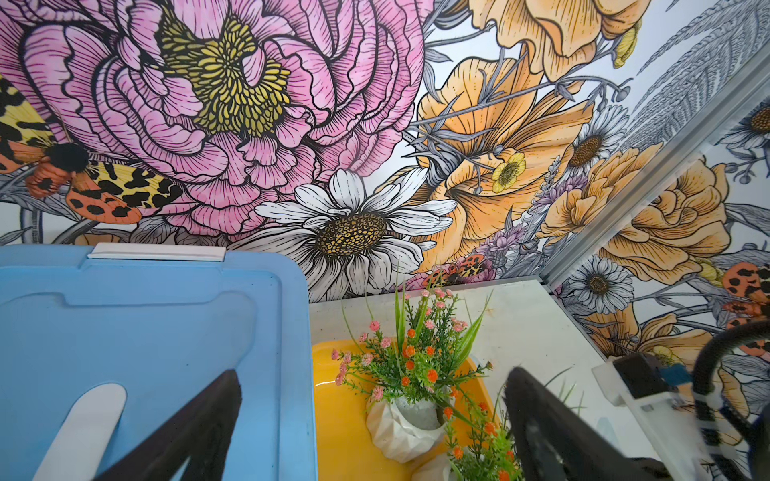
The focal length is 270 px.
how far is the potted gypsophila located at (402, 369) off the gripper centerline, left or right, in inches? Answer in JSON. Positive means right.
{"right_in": 1.1}
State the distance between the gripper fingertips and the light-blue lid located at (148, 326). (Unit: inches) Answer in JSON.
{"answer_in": 7.5}
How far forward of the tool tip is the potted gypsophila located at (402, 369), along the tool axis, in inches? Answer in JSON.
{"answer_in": 5.6}
